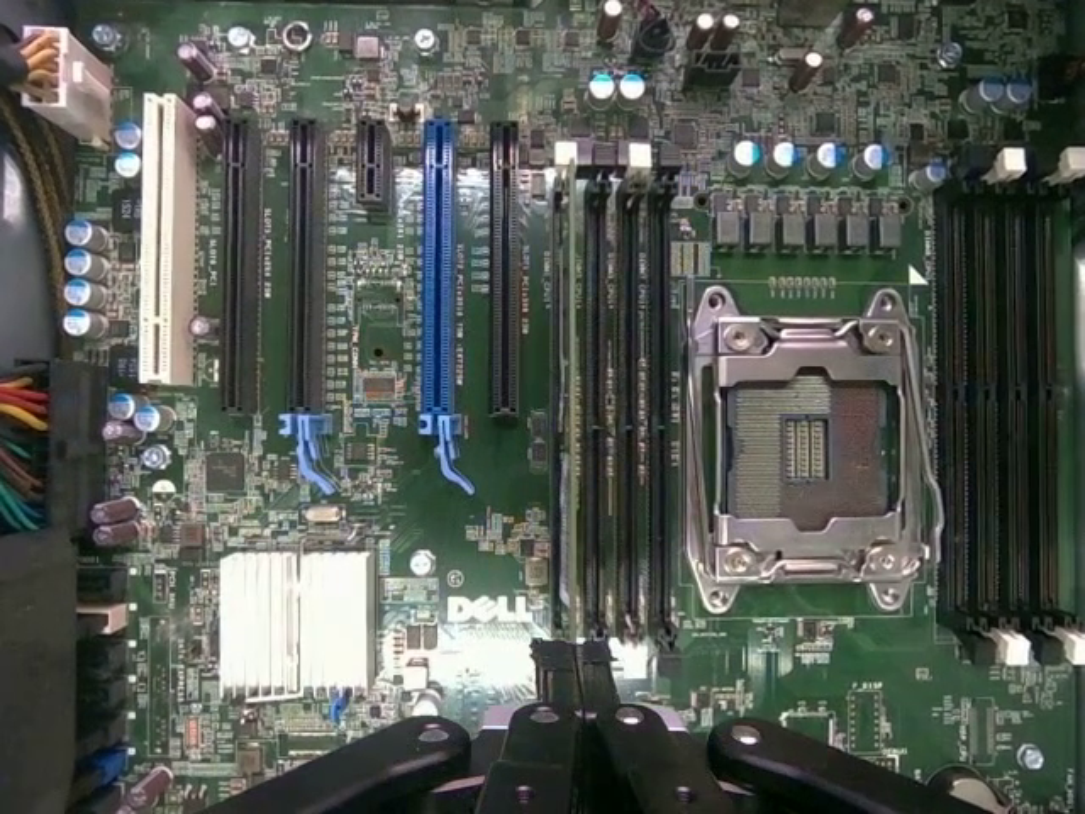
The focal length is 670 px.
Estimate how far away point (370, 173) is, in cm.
20.4
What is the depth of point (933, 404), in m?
0.22
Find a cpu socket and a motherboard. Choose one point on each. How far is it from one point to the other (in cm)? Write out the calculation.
Cpu socket: at (811, 487), depth ≈ 21.2 cm
Motherboard: at (646, 326), depth ≈ 21.3 cm
Difference in the image plane ≈ 7.3 cm
Depth difference = 21.3 − 21.2 = 0.1 cm
Straight-line distance = √(difference in the image plane² + depth difference²) = √(7.3² + 0.1²) = 7.3 cm
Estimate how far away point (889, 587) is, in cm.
21.4
